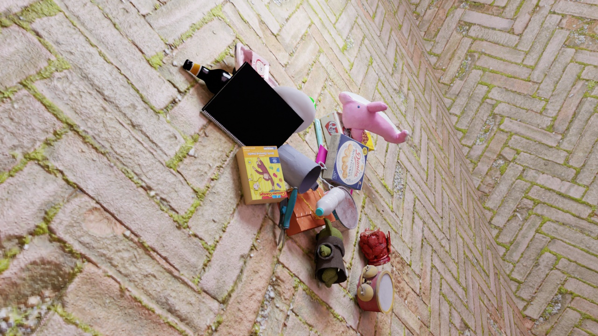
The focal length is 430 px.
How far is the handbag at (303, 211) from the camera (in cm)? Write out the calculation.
Endpoints: (286, 234), (334, 217)
True size: about 13.2 cm
Size in the image = sqrt((334 - 286)^2 + (234 - 217)^2) = 51 px
Distance = focal length * true size / size in the image = 430 * 13.2 / 51 = 111.3 cm
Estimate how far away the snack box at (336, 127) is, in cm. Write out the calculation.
Endpoints: (320, 125), (370, 133)
True size: about 17.1 cm
Size in the image = sqrt((370 - 320)^2 + (133 - 125)^2) = 51 px
Distance = focal length * true size / size in the image = 430 * 17.1 / 51 = 144.2 cm
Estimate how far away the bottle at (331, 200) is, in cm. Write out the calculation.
Endpoints: (342, 188), (317, 215)
True size: about 9.4 cm
Size in the image = sqrt((342 - 317)^2 + (215 - 188)^2) = 37 px
Distance = focal length * true size / size in the image = 430 * 9.4 / 37 = 109.2 cm
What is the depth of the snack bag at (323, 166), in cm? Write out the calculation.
Endpoints: (322, 150), (351, 194)
True size: about 16.7 cm
Size in the image = sqrt((351 - 322)^2 + (194 - 150)^2) = 53 px
Distance = focal length * true size / size in the image = 430 * 16.7 / 53 = 135.5 cm
